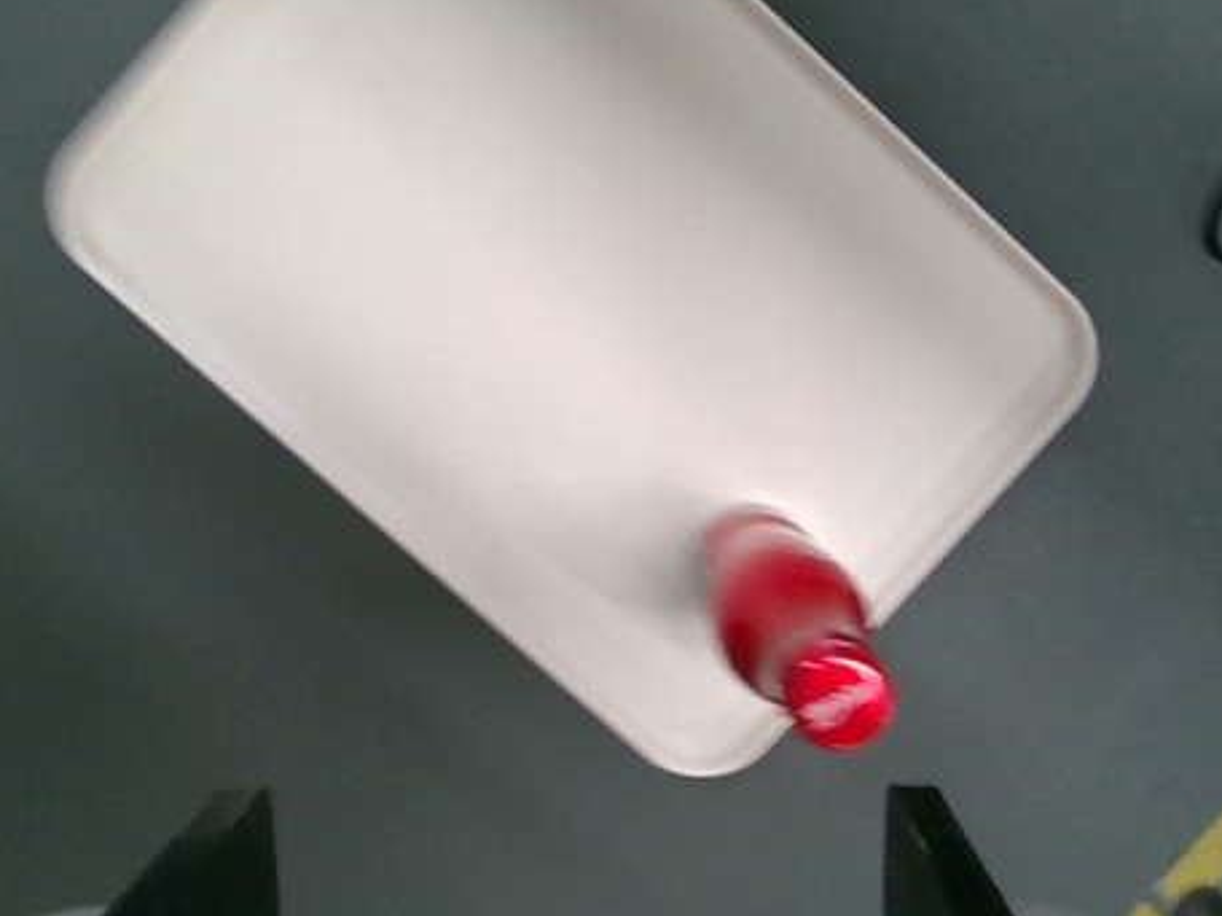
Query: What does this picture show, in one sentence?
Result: It is a view from above of a bottle standing on an otherwise empty light-coloured tray, with the dark fingers of a gripper at the bottom edge.
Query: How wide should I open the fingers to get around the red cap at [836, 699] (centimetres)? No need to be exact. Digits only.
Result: 3
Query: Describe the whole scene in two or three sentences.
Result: A pale, rounded rectangular tray lies at an angle on a dark grey-green surface, with a red-capped bottle standing near one of its corners. Two dark gripper fingers reach in from the bottom edge of the view. Part of something yellow shows in the bottom-right corner, and a bit of a black object is at the right edge.
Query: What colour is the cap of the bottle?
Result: Bright red
